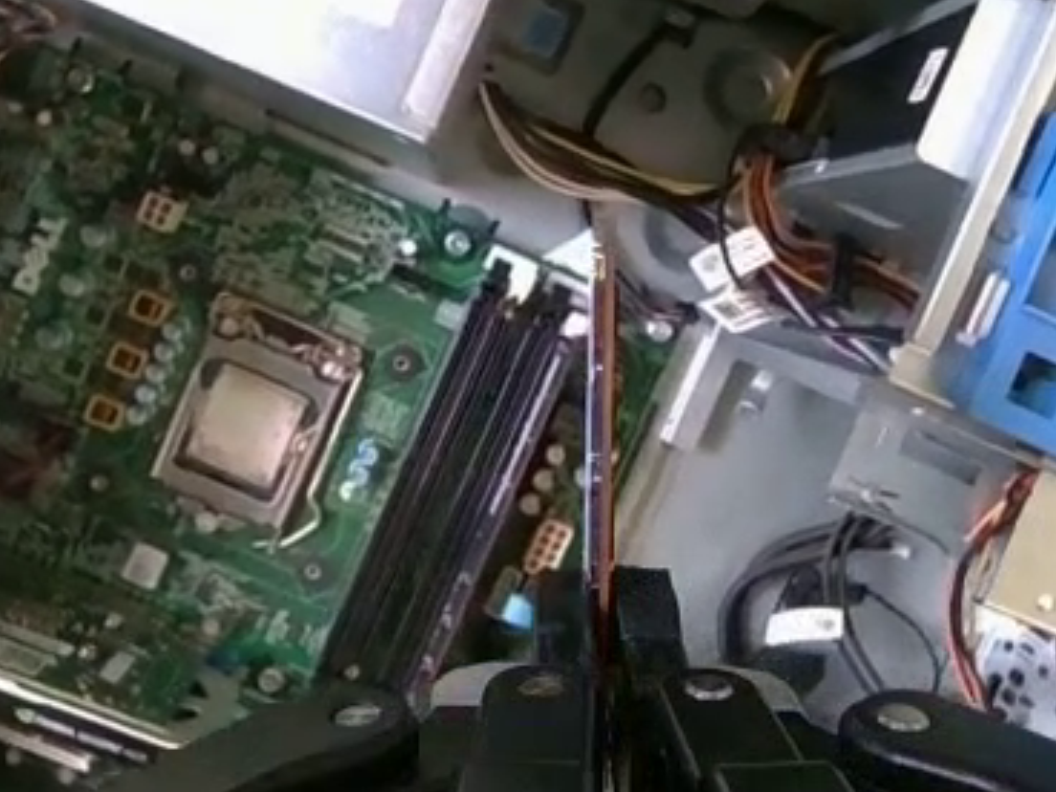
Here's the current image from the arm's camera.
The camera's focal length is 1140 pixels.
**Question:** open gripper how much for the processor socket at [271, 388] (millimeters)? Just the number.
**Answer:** 48

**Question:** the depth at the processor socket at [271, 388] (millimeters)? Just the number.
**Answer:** 367

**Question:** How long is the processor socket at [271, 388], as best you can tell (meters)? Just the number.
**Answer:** 0.068

